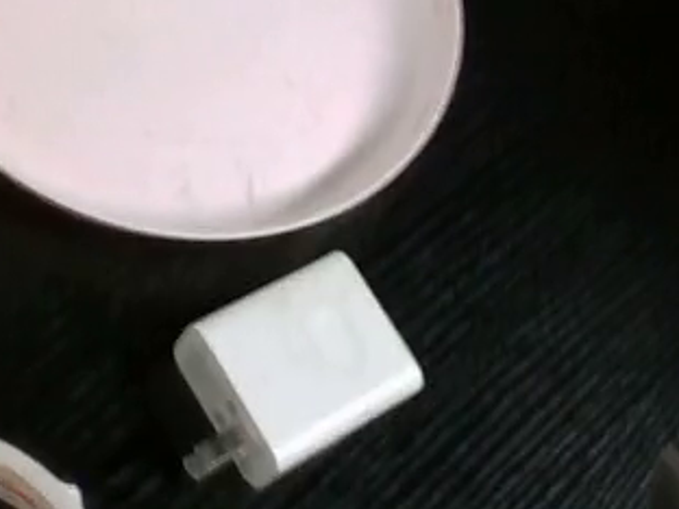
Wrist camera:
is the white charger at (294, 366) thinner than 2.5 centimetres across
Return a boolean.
false
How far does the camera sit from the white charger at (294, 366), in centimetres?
It's about 35.5 centimetres away.
